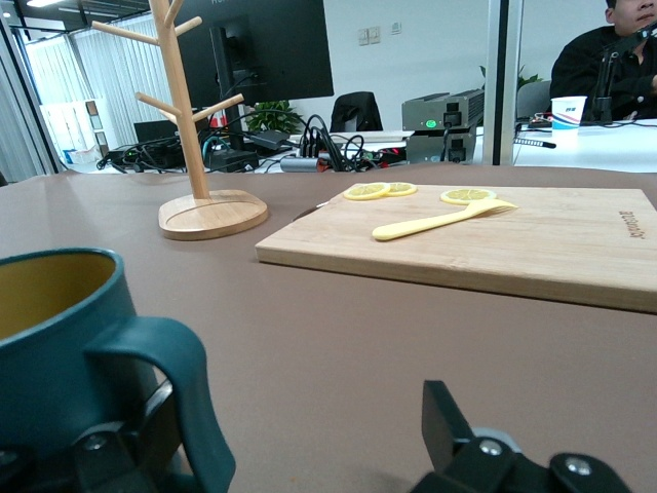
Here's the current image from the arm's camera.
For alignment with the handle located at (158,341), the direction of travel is left.
